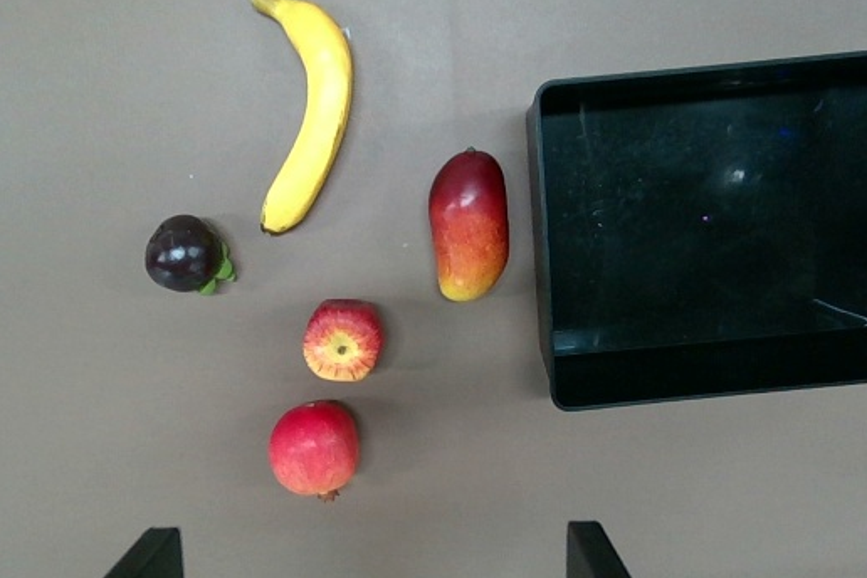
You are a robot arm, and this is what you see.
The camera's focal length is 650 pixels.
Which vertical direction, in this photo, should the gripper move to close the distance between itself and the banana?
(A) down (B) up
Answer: B
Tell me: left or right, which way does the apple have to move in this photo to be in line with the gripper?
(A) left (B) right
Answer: B
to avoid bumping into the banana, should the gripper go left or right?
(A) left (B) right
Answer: B
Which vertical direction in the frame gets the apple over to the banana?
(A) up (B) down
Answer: A
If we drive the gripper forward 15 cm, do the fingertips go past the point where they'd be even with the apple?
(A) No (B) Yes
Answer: A
